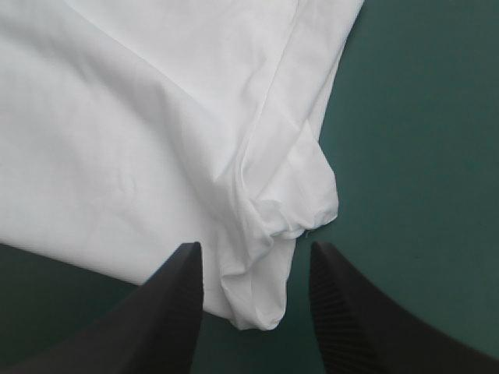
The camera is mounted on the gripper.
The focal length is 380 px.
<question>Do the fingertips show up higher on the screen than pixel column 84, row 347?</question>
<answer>Yes.</answer>
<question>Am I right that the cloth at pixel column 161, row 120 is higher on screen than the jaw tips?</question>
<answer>Yes.</answer>
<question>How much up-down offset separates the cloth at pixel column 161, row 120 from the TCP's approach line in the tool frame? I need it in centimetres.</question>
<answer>1.2 cm up.</answer>
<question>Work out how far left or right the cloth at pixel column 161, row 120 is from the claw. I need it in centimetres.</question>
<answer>6.1 cm left.</answer>
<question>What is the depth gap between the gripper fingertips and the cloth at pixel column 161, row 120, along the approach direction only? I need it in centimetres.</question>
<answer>About 15.3 cm.</answer>
